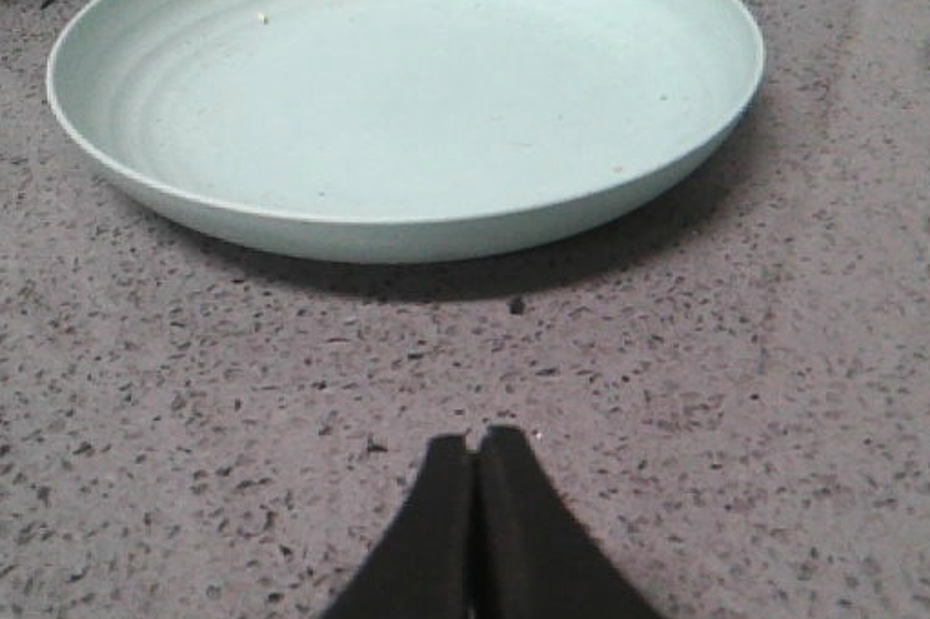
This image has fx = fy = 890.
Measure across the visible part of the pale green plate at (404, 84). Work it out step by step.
True size ≈ 18.1 cm
Opposite edges: (48, 89), (758, 89)
Size in the image = 758 - 48 = 710 px
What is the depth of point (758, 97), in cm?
28.3
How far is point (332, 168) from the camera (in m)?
0.24
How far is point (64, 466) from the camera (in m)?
0.17
